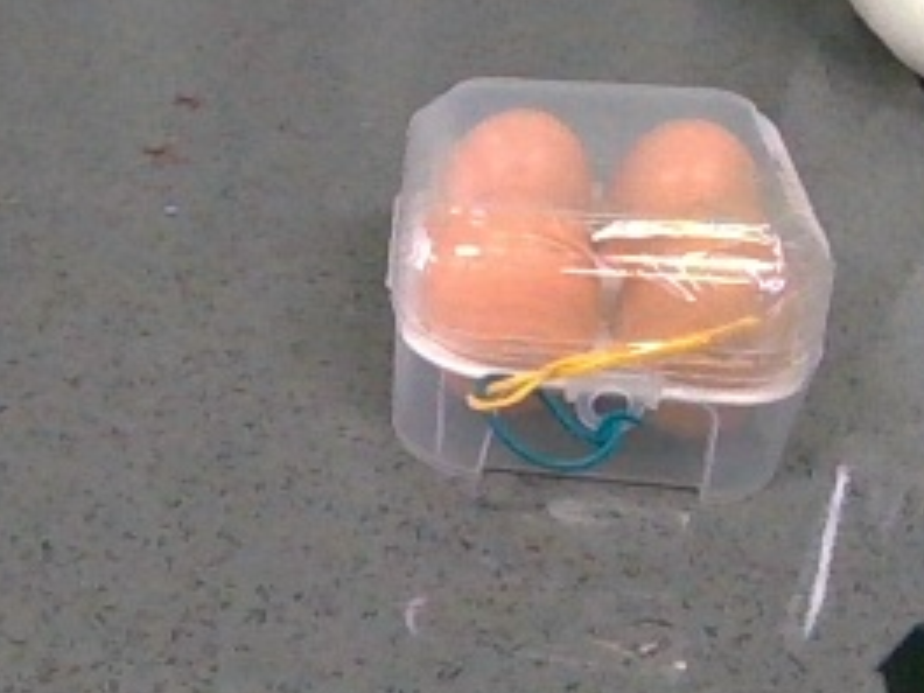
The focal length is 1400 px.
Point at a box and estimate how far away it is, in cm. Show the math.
Location: (610, 264)
Opposite edges: (391, 262), (826, 305)
Size in the image = √((826 − 391)² + (305 − 262)²) = 437 px
Actual size ≈ 9.9 cm
Distance = focal length × actual size ÷ size in the image = 1400 × 9.9 ÷ 437 = 31.7 cm
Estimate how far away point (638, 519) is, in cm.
32.8
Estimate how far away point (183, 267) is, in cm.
41.7
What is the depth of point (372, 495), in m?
0.331
